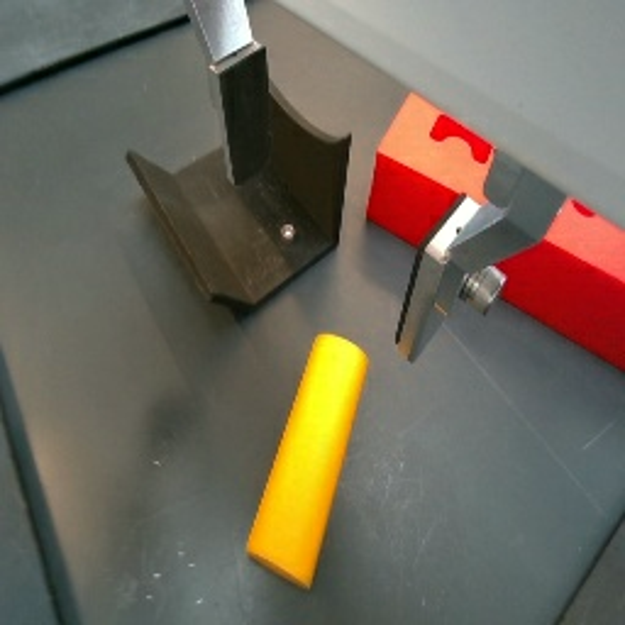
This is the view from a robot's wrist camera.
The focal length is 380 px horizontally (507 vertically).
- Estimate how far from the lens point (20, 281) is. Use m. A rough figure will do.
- I'd estimate 0.27 meters.
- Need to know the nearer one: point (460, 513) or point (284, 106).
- It looks like point (460, 513) is nearer.
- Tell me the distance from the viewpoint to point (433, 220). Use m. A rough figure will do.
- Maybe 0.27 meters.
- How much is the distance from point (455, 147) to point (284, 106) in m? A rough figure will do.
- Approximately 0.12 meters.
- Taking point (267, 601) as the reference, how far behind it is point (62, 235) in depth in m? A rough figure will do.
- 0.10 meters, approximately.
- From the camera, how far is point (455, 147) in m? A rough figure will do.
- Point (455, 147) sits about 0.27 meters away.
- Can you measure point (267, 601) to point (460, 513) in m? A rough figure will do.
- The distance is about 0.11 meters.
